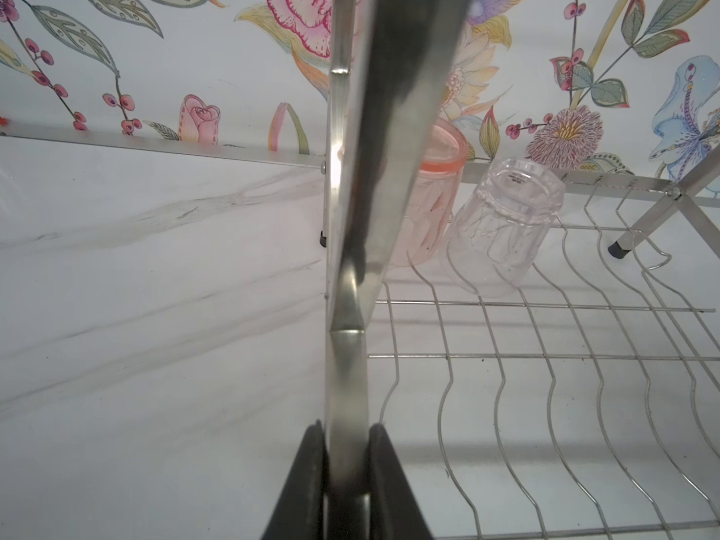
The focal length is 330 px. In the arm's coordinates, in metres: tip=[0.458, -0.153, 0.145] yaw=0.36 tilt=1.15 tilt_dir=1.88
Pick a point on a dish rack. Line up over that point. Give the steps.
Dish rack: pixel (590, 477)
Going straight down, the gripper lands at: (343, 448)
Offset right in the image ≈ 0.185 m
Offset up in the image ≈ 0.011 m (measured parallel to the ground, though from here the point appears below the landing spot)
Image right, in the arm's axes = (cos(yaw), sin(yaw)) = (cos(0.36), sin(0.36)) = (0.936, 0.352)
Image up, in the arm's axes = (-sin(yaw), cos(yaw)) = (-0.352, 0.936)
Move = offset right × image right + offset up × image up = 0.185 × (0.936, 0.352) + 0.011 × (-0.352, 0.936) = (0.169, 0.075) m
New position = tip + move = (0.458, -0.153) + (0.169, 0.075) = (0.627, -0.078) m
Distance to move = √(0.169² + 0.075²) = 0.185 m
Lined up before moving (within 0.02 m)? 0.185 ≥ 0.02, so no
